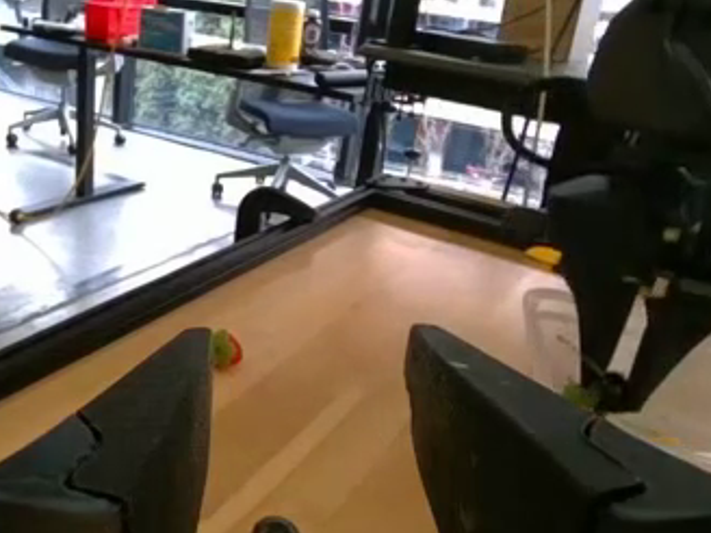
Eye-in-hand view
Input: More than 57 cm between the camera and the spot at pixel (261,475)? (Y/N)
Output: N.
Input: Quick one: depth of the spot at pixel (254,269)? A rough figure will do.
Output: About 58 cm.
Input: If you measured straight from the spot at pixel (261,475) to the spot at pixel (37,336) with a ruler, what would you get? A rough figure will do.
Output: About 16 cm.
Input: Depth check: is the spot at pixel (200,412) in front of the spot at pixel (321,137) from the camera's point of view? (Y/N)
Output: Y.
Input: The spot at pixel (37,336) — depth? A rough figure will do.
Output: About 40 cm.
